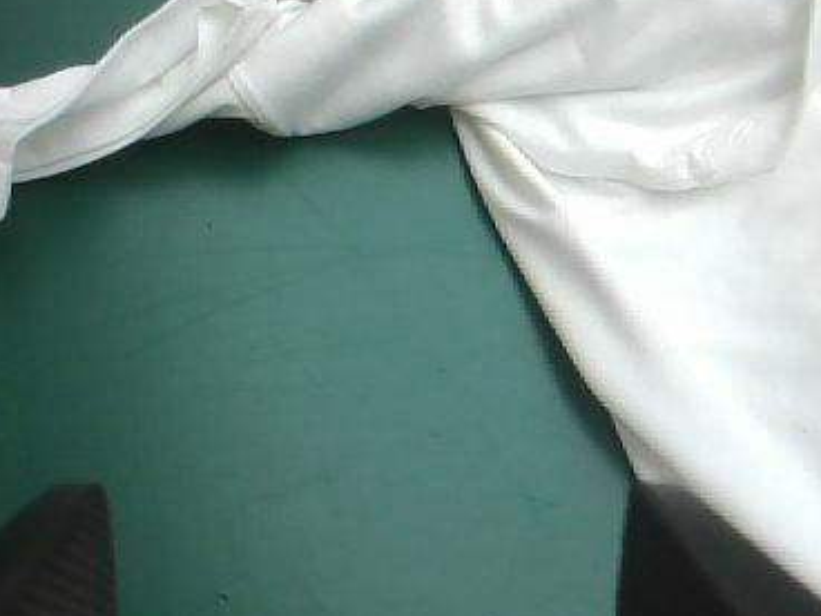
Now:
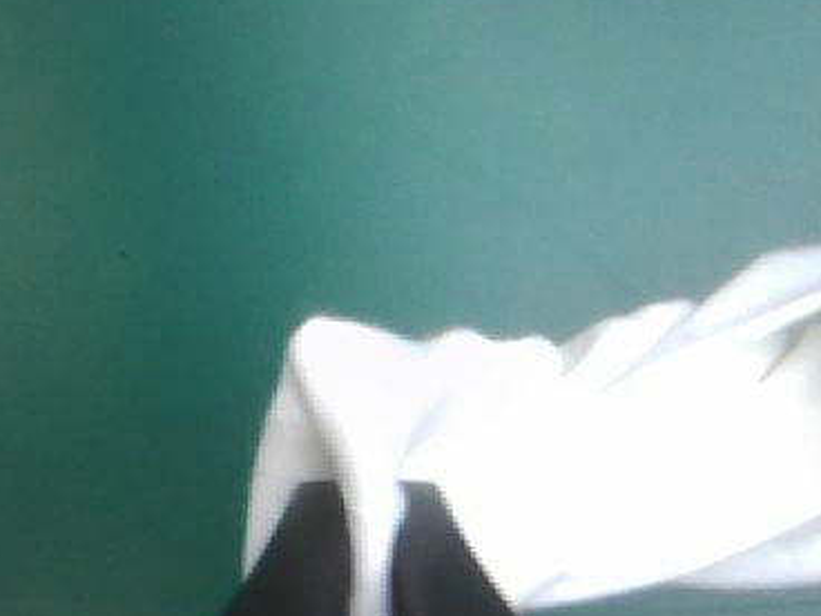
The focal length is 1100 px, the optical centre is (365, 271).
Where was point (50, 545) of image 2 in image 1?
out of view
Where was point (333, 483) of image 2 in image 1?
moved
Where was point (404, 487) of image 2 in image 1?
moved
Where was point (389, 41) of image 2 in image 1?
out of view
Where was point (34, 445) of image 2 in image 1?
out of view
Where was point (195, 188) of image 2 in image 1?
out of view
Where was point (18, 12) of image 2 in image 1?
out of view
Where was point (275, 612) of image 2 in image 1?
on the gripper
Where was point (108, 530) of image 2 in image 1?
out of view
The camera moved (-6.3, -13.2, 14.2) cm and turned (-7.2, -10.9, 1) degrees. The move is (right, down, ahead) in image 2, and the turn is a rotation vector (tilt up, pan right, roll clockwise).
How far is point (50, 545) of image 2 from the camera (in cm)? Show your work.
Match in image 1: out of view, so can't triangulate
Depth by eye ≈ 26.7 cm
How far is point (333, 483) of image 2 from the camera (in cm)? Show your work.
Match in image 1: it moved, so can't triangulate
Depth by eye ≈ 11.6 cm
